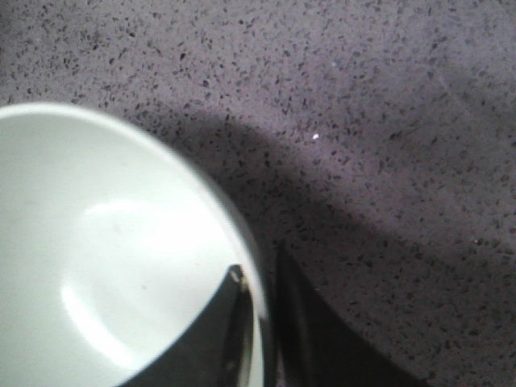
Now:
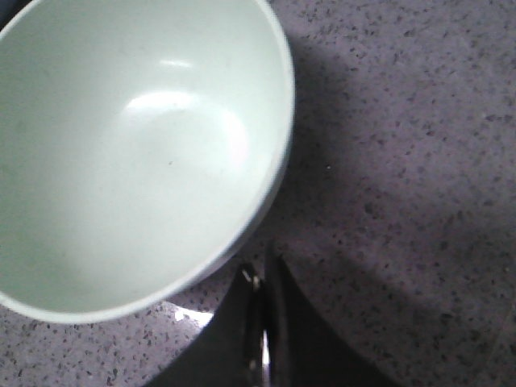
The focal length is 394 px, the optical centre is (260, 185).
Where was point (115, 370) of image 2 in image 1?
out of view
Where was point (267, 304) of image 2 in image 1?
on the gripper
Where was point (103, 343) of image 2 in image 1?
out of view
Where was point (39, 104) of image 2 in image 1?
out of view
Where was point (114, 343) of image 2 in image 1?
out of view
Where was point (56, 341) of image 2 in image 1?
out of view
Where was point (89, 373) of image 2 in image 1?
out of view
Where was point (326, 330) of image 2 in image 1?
on the gripper
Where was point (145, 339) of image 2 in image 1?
out of view
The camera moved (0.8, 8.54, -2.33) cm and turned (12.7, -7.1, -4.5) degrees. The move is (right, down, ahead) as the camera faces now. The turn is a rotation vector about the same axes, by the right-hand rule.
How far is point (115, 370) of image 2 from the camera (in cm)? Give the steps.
Same point in image 1: out of view, so can't triangulate
Depth ~ 15.8 cm
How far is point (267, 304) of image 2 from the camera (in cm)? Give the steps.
Same point in image 1: it moves with the camera, so can't triangulate
Depth ~ 9.7 cm
